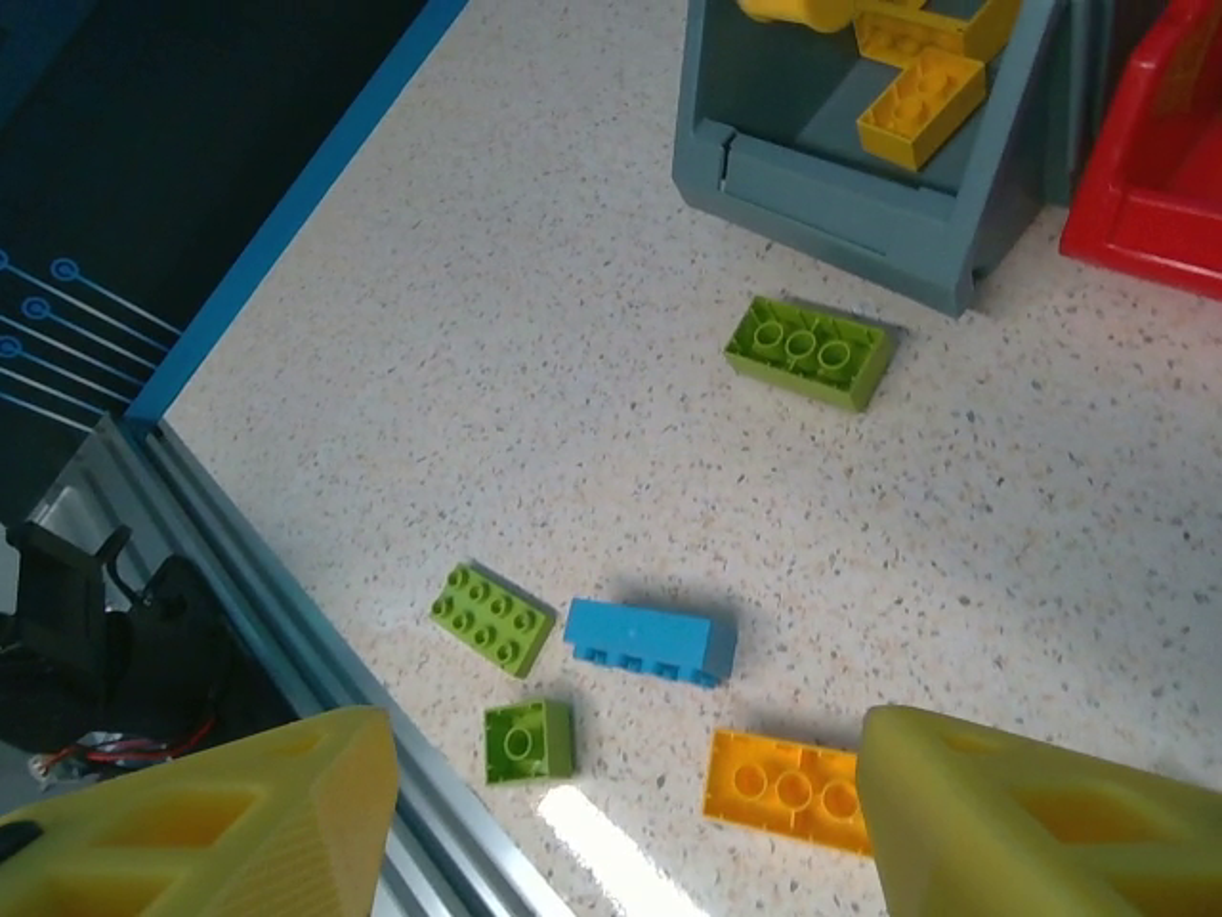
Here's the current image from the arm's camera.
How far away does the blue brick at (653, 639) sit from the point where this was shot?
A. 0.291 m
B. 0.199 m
A. 0.291 m
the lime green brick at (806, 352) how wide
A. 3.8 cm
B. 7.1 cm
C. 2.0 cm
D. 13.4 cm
A. 3.8 cm
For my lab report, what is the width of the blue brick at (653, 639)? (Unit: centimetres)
2.5 cm
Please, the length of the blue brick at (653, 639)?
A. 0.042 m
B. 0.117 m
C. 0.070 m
C. 0.070 m
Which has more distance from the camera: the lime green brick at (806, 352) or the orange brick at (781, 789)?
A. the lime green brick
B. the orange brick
A. the lime green brick
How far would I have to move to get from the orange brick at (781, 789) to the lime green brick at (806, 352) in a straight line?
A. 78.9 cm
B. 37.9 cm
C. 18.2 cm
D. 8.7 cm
C. 18.2 cm
